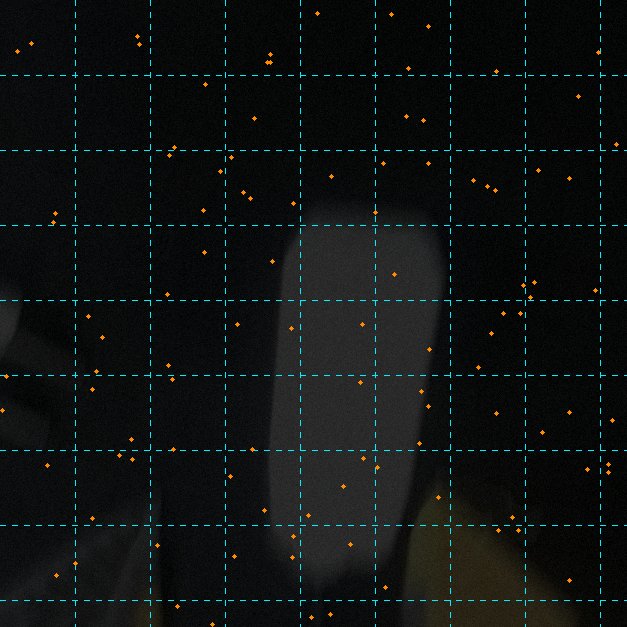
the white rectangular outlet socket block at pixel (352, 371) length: 2.2 inches
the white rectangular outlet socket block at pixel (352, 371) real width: 0.9 inches
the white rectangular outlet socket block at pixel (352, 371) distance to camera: 4.9 inches
